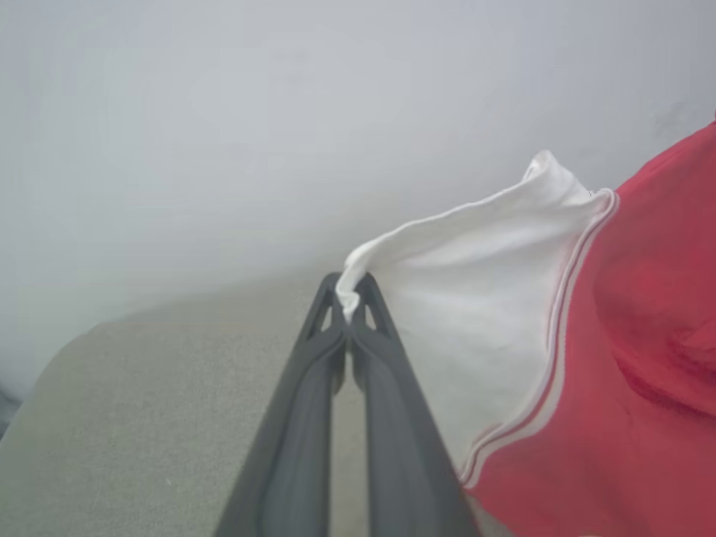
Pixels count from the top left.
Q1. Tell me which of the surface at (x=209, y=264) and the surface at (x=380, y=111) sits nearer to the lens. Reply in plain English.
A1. The surface at (x=380, y=111) is nearer.

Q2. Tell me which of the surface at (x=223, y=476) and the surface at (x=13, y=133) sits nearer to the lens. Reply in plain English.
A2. The surface at (x=223, y=476) is nearer.

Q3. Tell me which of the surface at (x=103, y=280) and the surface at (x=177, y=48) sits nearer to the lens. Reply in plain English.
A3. The surface at (x=177, y=48) is nearer.

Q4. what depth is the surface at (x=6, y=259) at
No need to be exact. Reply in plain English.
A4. About 58 cm.

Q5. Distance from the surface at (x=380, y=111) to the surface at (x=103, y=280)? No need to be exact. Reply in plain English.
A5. Somewhere around 56 cm.

